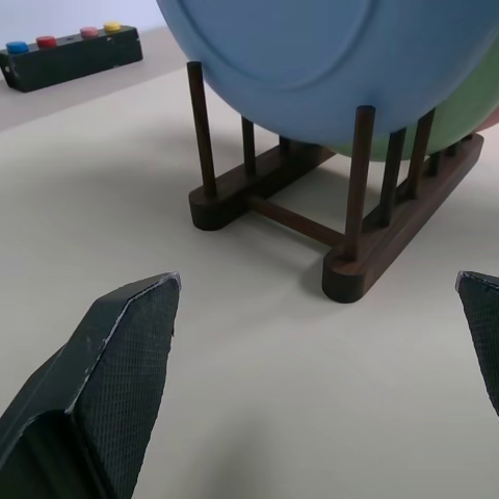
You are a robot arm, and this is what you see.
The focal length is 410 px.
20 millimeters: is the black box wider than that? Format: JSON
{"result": true}
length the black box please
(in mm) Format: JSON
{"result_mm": 186}
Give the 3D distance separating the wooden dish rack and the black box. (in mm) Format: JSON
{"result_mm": 492}
